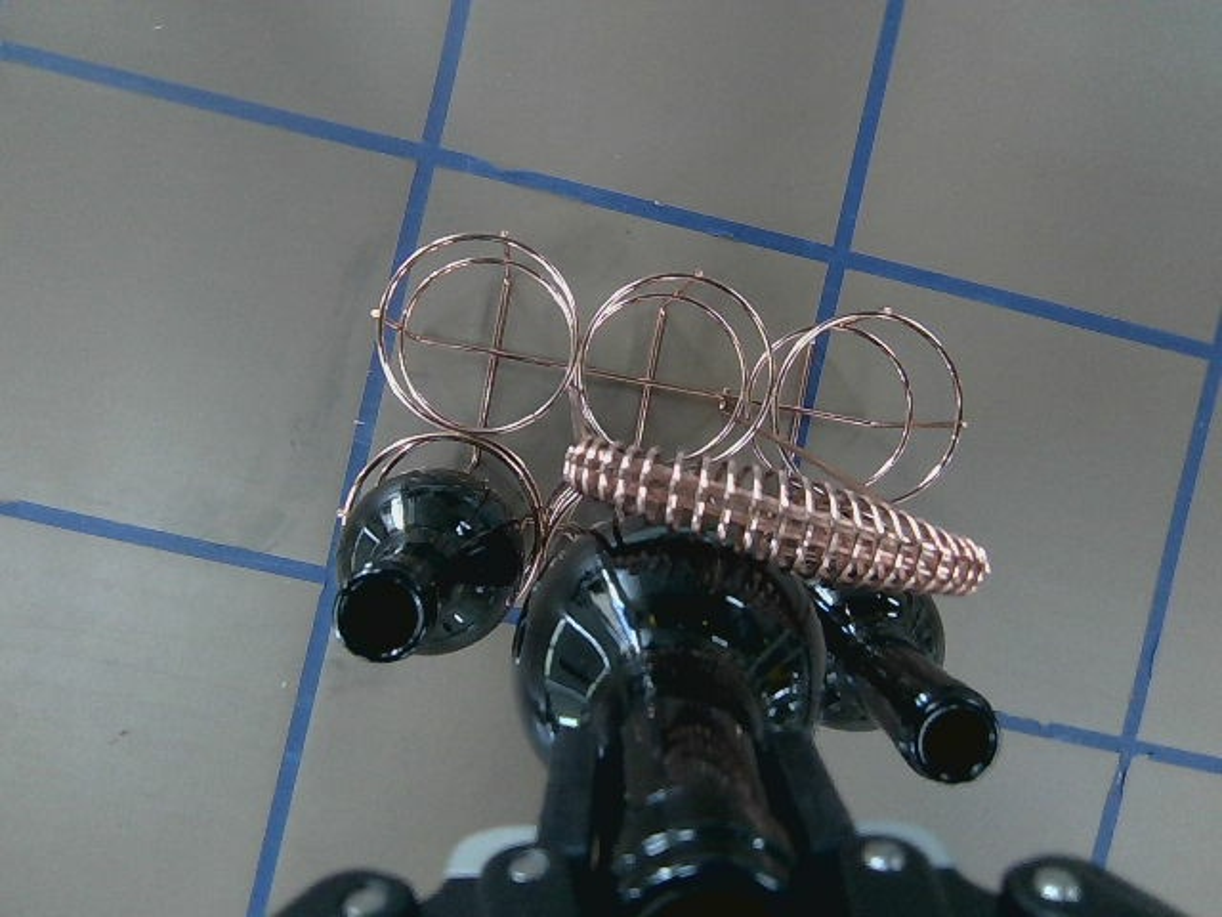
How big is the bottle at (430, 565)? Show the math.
Physical size: about 6.9 cm
Edges: (337, 565), (522, 565)
Apparent size = 522 - 337 = 185 px
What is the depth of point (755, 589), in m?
0.192
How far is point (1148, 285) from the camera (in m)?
0.514
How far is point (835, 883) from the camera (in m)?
0.111
